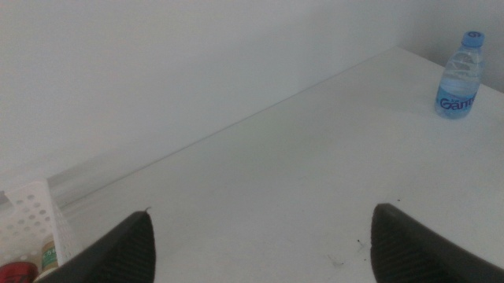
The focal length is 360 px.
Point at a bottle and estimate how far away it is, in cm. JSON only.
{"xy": [461, 79], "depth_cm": 62.4}
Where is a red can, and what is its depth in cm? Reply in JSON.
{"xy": [12, 270], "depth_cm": 50.3}
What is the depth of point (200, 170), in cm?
67.0
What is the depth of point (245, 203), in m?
0.598
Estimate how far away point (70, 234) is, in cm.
53.6
